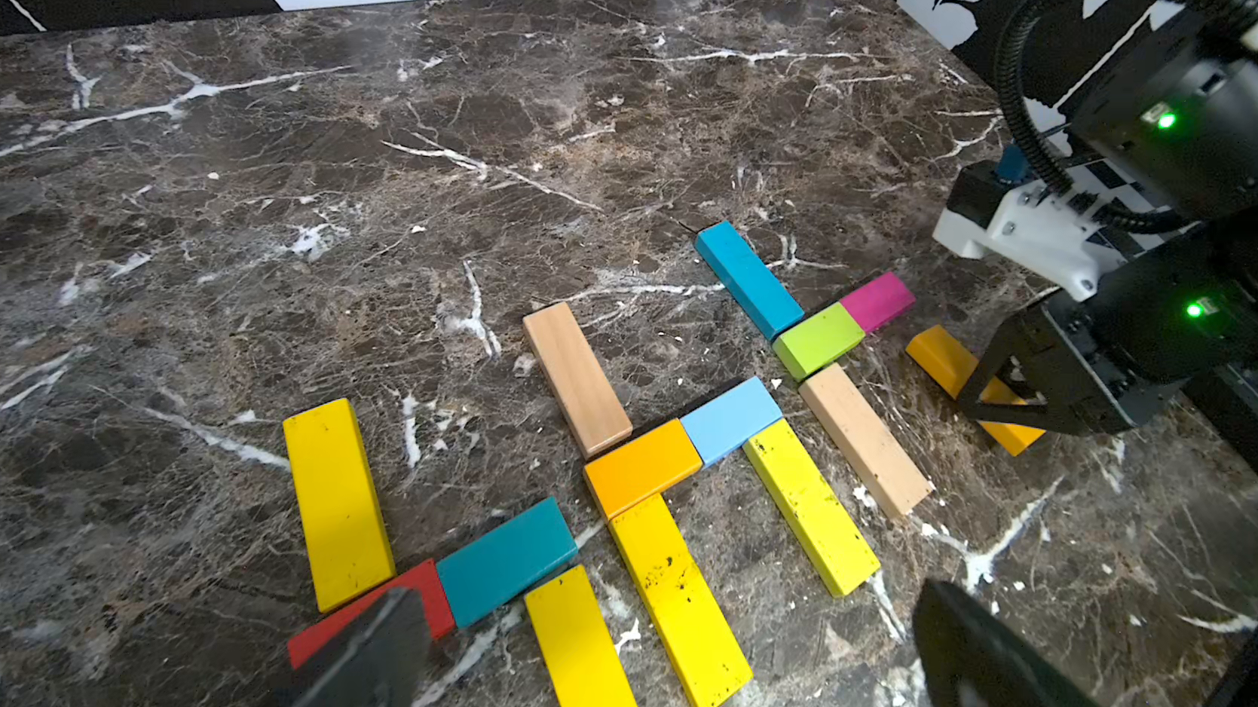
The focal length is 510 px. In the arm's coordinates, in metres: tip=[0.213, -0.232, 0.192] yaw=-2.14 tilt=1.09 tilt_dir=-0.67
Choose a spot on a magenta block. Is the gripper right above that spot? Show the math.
Magenta block: pixel (879, 301)
Where the gripper would land: (591, 657)
Error right in the image ≈ 0.195 m
Error up in the image ≈ 0.209 m
Image right, in the arm's axes = (cos(yaw), sin(yaw)) = (cos(-2.14), sin(-2.14)) = (-0.539, -0.842)
Image up, in the arm's axes = (-sin(yaw), cos(yaw)) = (0.842, -0.539)
Move = error right · image right + error up · image up = 0.195 · (-0.539, -0.842) + 0.209 · (0.842, -0.539) = (0.071, -0.277) m
New position = tip + move = (0.213, -0.232) + (0.071, -0.277) = (0.284, -0.509) m
Length of the move = √(0.071² + (-0.277)²) = 0.286 m
Lined up (within 0.02 m)? 0.286 ≥ 0.02, so no
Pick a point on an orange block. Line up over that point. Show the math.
Orange block: pixel (934, 347)
Where the gripper would land: (591, 657)
Error right in the image ≈ 0.224 m
Error up in the image ≈ 0.172 m
Image right, in the arm's axes = (cos(yaw), sin(yaw)) = (cos(-2.14), sin(-2.14)) = (-0.539, -0.842)
Image up, in the arm's axes = (-sin(yaw), cos(yaw)) = (0.842, -0.539)
Move = error right · image right + error up · image up = 0.224 · (-0.539, -0.842) + 0.172 · (0.842, -0.539) = (0.024, -0.281) m
New position = tip + move = (0.213, -0.232) + (0.024, -0.281) = (0.237, -0.513) m
Length of the move = √(0.024² + (-0.281)²) = 0.282 m
Already lined up (within 0.02 m)? 0.282 ≥ 0.02, so no
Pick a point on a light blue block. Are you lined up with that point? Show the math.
Light blue block: pixel (717, 426)
Where the gripper would land: (591, 657)
Error right in the image ≈ 0.066 m
Error up in the image ≈ 0.107 m
Image right, in the arm's axes = (cos(yaw), sin(yaw)) = (cos(-2.14), sin(-2.14)) = (-0.539, -0.842)
Image up, in the arm's axes = (-sin(yaw), cos(yaw)) = (0.842, -0.539)
Move = error right · image right + error up · image up = 0.066 · (-0.539, -0.842) + 0.107 · (0.842, -0.539) = (0.055, -0.113) m
New position = tip + move = (0.213, -0.232) + (0.055, -0.113) = (0.268, -0.345) m
Length of the move = √(0.055² + (-0.113)²) = 0.126 m
Lined up (within 0.02 m)? 0.126 ≥ 0.02, so no
